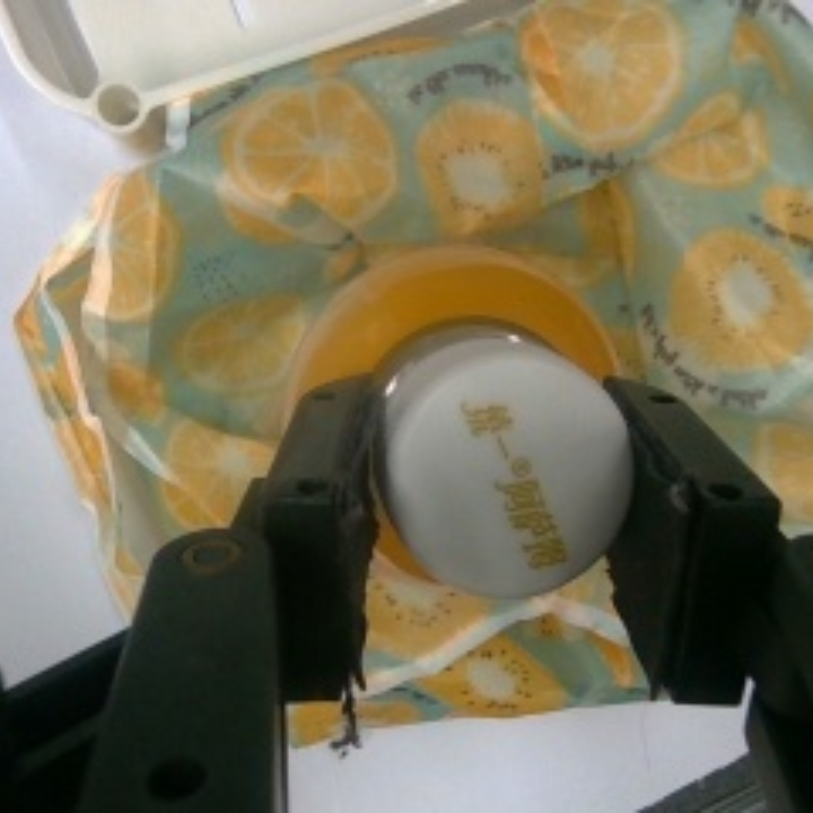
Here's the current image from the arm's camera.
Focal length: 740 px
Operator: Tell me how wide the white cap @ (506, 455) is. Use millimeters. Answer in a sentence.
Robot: The real-world width of the white cap @ (506, 455) is close to 31 mm.
